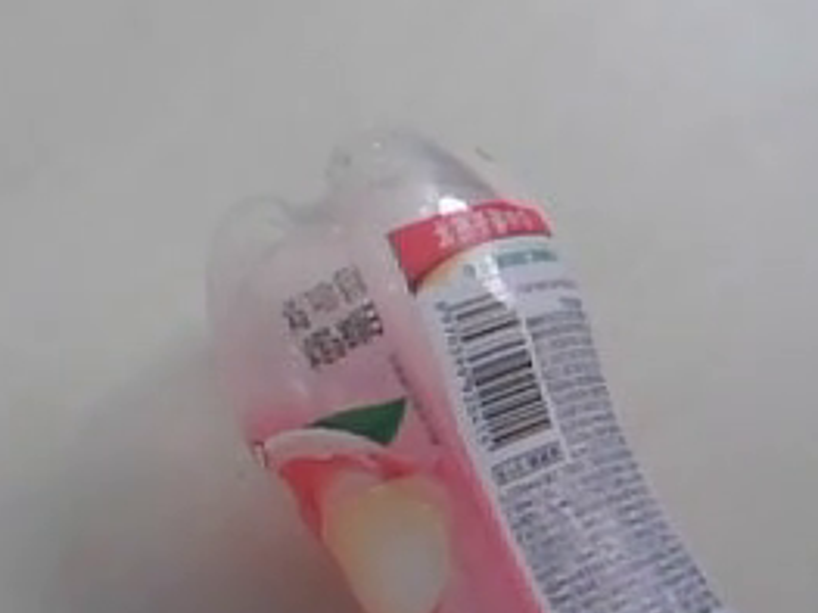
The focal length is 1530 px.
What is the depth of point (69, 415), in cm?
29.4
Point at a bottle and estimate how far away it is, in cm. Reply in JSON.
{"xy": [402, 346], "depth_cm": 24.3}
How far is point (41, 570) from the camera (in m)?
0.284
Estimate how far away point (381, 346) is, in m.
0.243
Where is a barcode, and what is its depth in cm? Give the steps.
Position in the image: (486, 337)
Edge pixels: (476, 301), (518, 441)
Apparent size = sqrt((518 - 476)^2 + (441 - 301)^2) = 146 px
True size: about 2.4 cm
Distance = focal length * true size / apparent size = 1530 * 2.4 / 146 = 25.2 cm
